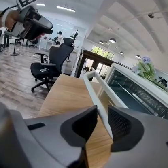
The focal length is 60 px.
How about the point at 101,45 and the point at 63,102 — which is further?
the point at 101,45

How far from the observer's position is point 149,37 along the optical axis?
1.837 meters

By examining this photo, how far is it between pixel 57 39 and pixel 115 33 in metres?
4.865

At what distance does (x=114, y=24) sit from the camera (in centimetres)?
300.2

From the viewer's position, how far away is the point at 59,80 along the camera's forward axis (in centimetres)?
48.5

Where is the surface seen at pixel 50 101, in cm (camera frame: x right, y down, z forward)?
(-17.7, 8.9, 32.0)

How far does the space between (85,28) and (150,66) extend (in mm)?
5513

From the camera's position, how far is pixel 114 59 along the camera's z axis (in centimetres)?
620.4

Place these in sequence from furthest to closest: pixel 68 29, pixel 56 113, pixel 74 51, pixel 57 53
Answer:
pixel 68 29 → pixel 74 51 → pixel 57 53 → pixel 56 113

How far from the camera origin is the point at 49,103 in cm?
30.5

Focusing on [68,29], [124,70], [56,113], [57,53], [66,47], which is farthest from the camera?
[68,29]

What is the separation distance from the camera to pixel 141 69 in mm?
185

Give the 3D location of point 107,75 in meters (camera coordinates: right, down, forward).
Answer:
(0.129, -0.048, 0.314)

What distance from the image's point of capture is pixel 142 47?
3.573 meters

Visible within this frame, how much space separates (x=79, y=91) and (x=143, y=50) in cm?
754.1

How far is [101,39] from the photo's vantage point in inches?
211.81

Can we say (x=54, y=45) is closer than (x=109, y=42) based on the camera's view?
Yes

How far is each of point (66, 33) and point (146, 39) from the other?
6.241 metres

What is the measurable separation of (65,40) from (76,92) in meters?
1.302

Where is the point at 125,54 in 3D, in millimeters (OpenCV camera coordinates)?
(4579, -3379, 5317)

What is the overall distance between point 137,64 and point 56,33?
579.4 centimetres

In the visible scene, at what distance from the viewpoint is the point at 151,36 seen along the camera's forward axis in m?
1.541

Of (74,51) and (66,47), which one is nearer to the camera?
(66,47)
